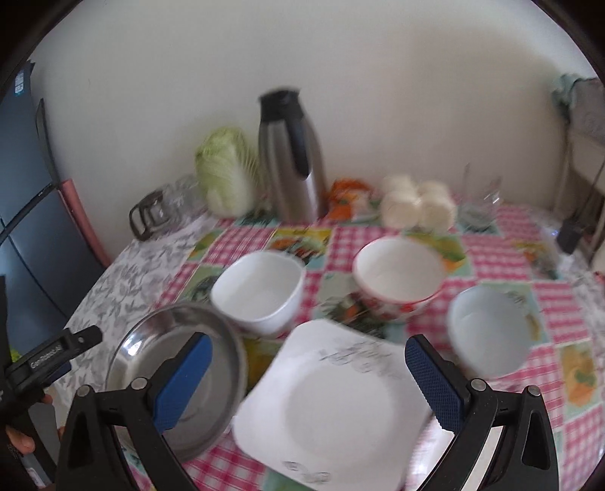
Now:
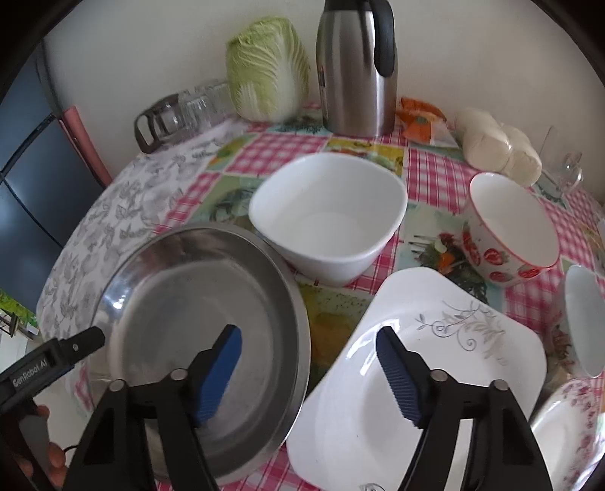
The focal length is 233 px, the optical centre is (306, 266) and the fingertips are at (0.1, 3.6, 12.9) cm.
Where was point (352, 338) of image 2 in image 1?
[272, 367]
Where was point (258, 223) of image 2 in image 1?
[216, 303]
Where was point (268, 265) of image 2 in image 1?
[225, 327]
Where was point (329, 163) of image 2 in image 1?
[260, 259]
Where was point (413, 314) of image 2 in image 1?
[315, 351]
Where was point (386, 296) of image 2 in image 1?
[293, 340]
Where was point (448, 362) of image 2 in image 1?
[348, 382]
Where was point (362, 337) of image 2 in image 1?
[278, 366]
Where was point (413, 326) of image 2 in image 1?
[315, 359]
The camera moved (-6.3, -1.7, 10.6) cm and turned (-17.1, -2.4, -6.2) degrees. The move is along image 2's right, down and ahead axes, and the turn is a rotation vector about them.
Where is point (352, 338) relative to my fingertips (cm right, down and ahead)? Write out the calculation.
Same point in image 1: (272, 367)
Lens distortion: too large to triangulate
Depth ≈ 14.1 cm
Right of the camera ≈ 2.9 cm
Down from the camera ≈ 4.6 cm
From the fingertips = (right, down, depth) - fingertips = (2.9, 4.6, 14.1) - (0.1, 3.6, 12.9) = (2.8, 1.0, 1.2) cm
Between the fingers? maybe
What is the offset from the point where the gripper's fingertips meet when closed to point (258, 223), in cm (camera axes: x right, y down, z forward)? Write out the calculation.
Same point in image 1: (216, 303)
Lens distortion: too large to triangulate
Depth ≈ 15.5 cm
Right of the camera = (x - centre x) × depth / focal length = (258 - 306) × 15.5 / 233 = -3.2 cm
Down from the camera = (y - centre y) × depth / focal length = (223 - 266) × 15.5 / 233 = -2.9 cm
From the fingertips = (right, down, depth) - fingertips = (-3.2, -2.9, 15.5) - (0.1, 3.6, 12.9) = (-3.3, -6.5, 2.6) cm
Between the fingers? no
